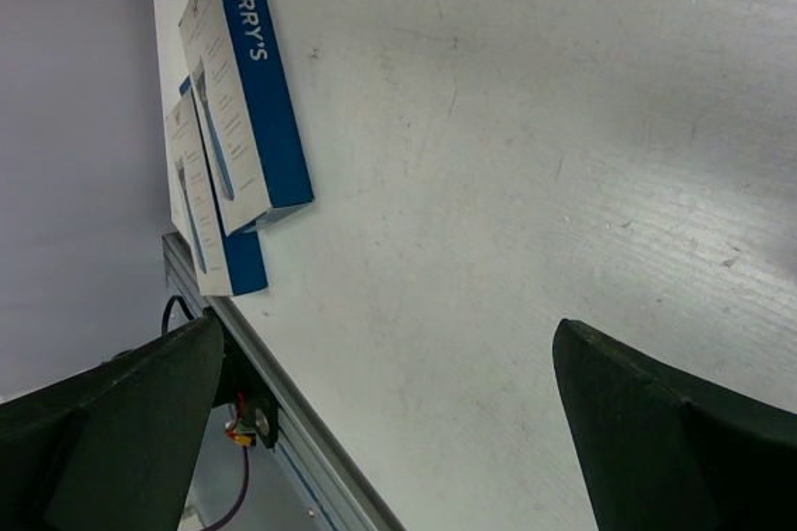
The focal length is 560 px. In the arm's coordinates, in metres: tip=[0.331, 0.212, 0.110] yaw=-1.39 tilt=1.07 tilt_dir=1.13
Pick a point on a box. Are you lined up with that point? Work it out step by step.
Box: at (229, 266)
Spot straight below the gripper: (616, 249)
Offset right in the picture ≈ -0.344 m
Offset up in the picture ≈ -0.108 m
Picture right, in the arm's axes = (cos(yaw), sin(yaw)) = (cos(-1.39), sin(-1.39)) = (0.180, -0.984)
Picture up, in the arm's axes = (-sin(yaw), cos(yaw)) = (0.984, 0.180)
Move = offset right * picture right + offset up * picture up = -0.344 * (0.180, -0.984) + (-0.108) * (0.984, 0.180) = (-0.168, 0.319) m
Target = tip + move = (0.331, 0.212) + (-0.168, 0.319) = (0.163, 0.531) m
Length of the move = sqrt((-0.168)^2 + 0.319^2) = 0.361 m
Lined up (within 0.02 m)? 0.361 >= 0.02, so no
